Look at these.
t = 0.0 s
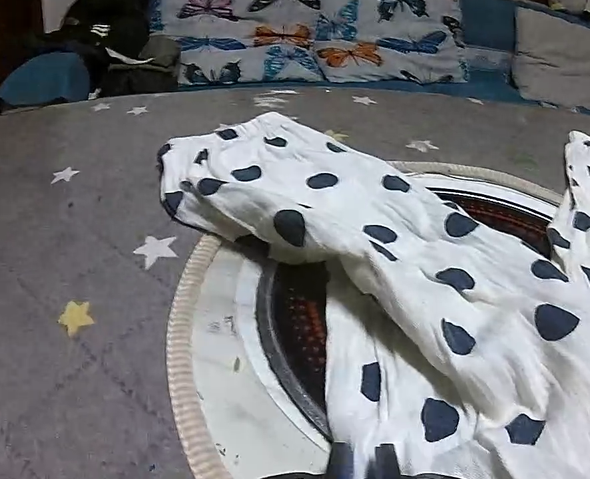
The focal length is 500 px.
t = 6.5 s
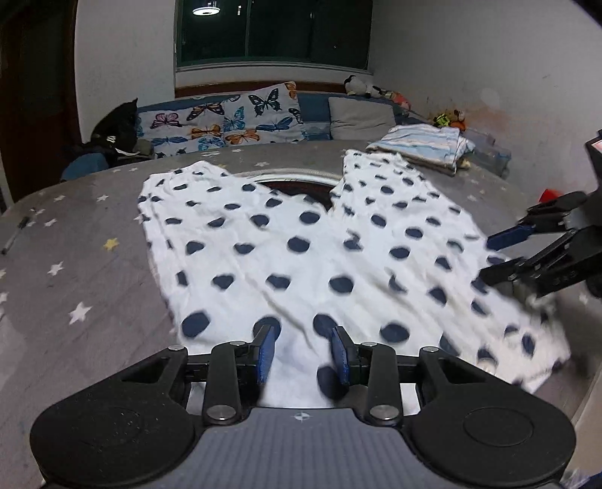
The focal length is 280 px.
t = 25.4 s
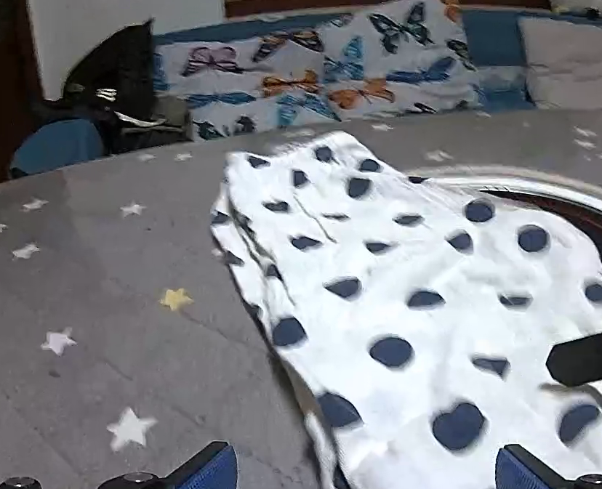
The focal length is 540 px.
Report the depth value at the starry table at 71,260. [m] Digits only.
0.385

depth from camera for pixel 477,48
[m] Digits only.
1.963

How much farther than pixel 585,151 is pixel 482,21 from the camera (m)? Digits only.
1.444

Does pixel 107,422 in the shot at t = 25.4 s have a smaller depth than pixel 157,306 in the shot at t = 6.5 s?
nope

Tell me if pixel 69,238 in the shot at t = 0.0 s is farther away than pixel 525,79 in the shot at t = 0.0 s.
nope

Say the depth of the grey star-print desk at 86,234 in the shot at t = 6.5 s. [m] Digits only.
0.270

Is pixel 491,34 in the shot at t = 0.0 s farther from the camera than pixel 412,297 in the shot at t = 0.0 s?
yep

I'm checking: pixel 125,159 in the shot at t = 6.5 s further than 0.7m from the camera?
yep

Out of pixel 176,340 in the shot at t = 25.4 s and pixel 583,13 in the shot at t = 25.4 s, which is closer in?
pixel 176,340 in the shot at t = 25.4 s

